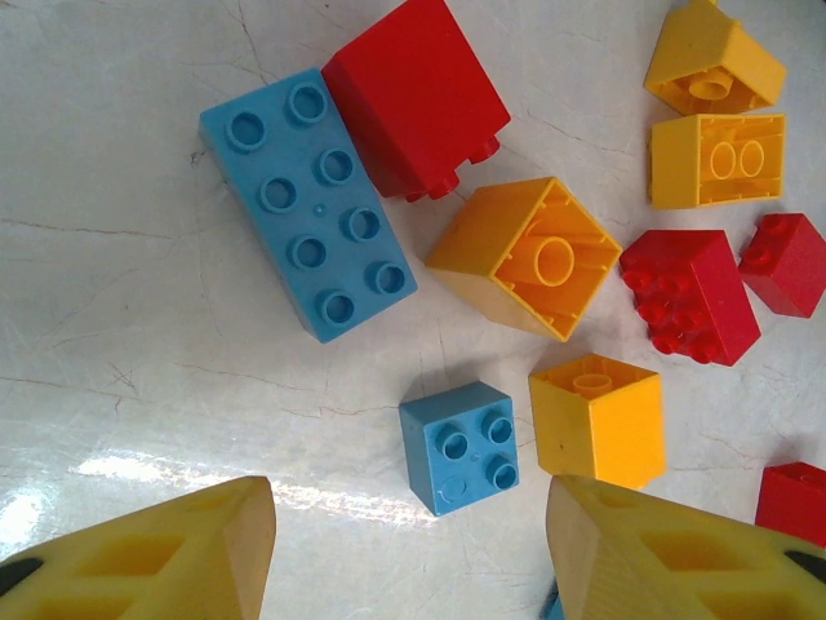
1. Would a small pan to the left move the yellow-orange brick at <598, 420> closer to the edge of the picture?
yes
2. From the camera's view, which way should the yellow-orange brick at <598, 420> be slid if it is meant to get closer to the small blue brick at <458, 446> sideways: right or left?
left
